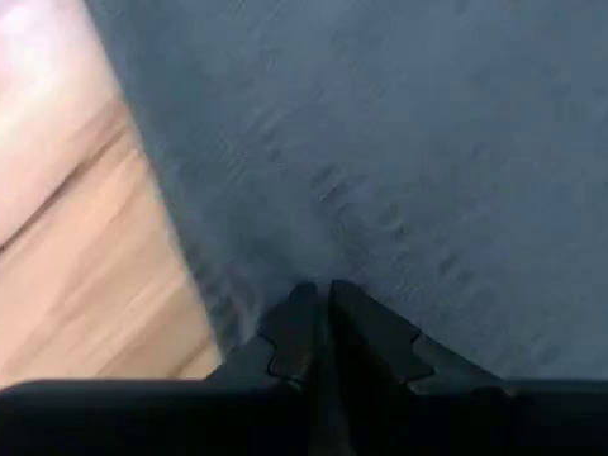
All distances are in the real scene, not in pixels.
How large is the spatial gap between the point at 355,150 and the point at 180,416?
0.11 m

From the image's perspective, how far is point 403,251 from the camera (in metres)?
0.12

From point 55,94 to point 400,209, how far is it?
4.80 inches

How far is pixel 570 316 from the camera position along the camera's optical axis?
0.363 ft

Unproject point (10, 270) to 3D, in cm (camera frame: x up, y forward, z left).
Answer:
(-1.3, 12.2, 9.0)

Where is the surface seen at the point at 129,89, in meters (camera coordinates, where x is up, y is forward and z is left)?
(0.047, 0.138, 0.060)

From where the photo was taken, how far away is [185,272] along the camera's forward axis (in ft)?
0.39

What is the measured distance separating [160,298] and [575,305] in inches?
4.54

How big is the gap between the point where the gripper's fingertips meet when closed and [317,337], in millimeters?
35

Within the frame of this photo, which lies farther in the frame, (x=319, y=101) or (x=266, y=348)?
(x=319, y=101)

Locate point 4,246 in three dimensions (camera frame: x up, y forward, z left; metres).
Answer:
(-0.006, 0.124, 0.093)

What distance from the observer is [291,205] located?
12.3cm

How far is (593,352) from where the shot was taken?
107 mm

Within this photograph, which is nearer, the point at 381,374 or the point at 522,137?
the point at 381,374

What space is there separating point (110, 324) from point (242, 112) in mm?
77

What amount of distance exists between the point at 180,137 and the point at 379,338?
0.09 meters

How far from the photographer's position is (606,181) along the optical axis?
4.69 inches

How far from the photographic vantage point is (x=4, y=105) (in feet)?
0.45

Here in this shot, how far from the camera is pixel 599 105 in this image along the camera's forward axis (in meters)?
0.12

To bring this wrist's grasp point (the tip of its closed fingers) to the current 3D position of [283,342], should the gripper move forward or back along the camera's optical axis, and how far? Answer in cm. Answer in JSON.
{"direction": "back", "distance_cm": 4.0}

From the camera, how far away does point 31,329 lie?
0.12 m

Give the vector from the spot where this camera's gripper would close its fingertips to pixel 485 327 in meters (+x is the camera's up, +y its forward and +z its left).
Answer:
(-0.007, 0.001, -0.042)

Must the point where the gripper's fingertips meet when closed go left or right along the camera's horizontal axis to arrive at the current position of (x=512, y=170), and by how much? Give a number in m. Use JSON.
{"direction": "right", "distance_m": 0.055}

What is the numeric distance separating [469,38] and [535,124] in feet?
0.12

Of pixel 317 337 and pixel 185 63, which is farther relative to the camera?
pixel 185 63
